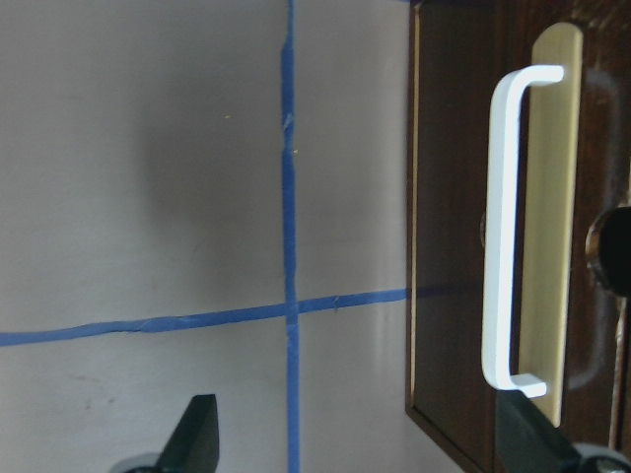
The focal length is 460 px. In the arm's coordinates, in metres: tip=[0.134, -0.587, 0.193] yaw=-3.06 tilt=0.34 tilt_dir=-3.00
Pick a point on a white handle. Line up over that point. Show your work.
White handle: at (509, 91)
Going straight down, the gripper lands at: (249, 292)
Offset right in the image ≈ 0.097 m
Offset up in the image ≈ 0.119 m
Image right, in the arm's axes = (cos(yaw), sin(yaw)) = (cos(-3.06), sin(-3.06)) = (-0.997, -0.082)
Image up, in the arm's axes = (-sin(yaw), cos(yaw)) = (0.082, -0.997)
Move = offset right × image right + offset up × image up = 0.097 × (-0.997, -0.082) + 0.119 × (0.082, -0.997) = (-0.087, -0.127) m
Target = tip + move = (0.134, -0.587) + (-0.087, -0.127) = (0.047, -0.714) m
Length of the move = √((-0.087)² + (-0.127)²) = 0.154 m
Lined up before the move (within 0.02 m)? 0.154 ≥ 0.02, so no
